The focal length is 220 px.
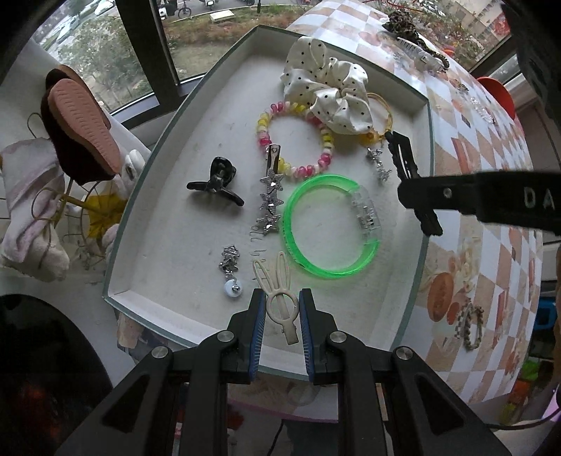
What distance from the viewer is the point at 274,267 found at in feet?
0.42

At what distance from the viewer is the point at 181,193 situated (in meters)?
0.15

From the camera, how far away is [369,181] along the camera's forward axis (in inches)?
6.84

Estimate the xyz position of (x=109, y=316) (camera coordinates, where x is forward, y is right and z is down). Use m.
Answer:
(0.540, -0.602, 0.267)

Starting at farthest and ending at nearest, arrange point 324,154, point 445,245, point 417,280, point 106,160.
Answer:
point 106,160, point 445,245, point 324,154, point 417,280

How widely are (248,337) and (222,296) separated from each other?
0.248 ft

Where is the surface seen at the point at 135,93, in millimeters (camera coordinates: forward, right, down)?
(932, -973, -967)

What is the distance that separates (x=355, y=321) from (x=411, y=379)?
115 mm

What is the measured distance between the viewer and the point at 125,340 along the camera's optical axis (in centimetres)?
13.8

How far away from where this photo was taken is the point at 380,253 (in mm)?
169

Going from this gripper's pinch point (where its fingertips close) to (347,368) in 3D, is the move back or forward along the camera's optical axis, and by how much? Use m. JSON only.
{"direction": "back", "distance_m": 0.071}

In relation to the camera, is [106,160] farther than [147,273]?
Yes

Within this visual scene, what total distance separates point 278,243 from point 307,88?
134mm

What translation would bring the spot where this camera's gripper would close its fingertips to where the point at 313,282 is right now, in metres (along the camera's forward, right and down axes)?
(0.027, 0.023, -0.003)

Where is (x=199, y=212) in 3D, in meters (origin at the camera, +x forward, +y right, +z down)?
(0.152, -0.062, -0.020)

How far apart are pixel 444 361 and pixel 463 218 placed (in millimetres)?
173

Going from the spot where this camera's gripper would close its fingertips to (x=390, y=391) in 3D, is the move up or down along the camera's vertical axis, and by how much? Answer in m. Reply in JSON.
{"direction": "down", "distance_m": 0.020}

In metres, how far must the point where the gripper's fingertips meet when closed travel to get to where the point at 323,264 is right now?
0.04

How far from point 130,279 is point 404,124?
310mm

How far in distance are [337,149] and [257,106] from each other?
82 mm

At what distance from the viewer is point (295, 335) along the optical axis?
0.390ft

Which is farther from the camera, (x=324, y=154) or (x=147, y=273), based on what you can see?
(x=324, y=154)

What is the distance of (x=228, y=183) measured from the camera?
156 mm

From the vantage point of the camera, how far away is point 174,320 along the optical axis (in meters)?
0.14

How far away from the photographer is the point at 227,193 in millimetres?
141

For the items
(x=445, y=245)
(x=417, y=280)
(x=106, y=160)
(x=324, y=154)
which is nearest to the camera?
(x=417, y=280)

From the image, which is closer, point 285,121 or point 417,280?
point 417,280
